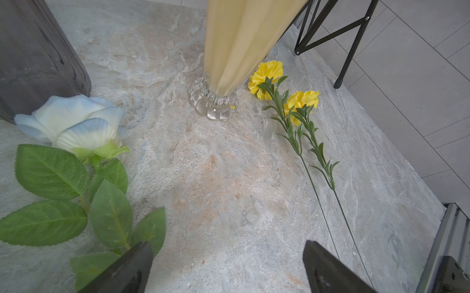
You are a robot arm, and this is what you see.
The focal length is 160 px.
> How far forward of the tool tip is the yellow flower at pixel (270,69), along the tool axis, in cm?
28.5
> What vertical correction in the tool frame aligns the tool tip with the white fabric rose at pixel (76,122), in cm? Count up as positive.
4.3
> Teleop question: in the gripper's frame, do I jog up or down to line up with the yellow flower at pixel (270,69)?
up
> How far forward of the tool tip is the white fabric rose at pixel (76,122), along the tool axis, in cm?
8.4
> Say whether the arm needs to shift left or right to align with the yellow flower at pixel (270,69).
right
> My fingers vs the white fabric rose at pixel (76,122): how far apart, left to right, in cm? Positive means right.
-14.0
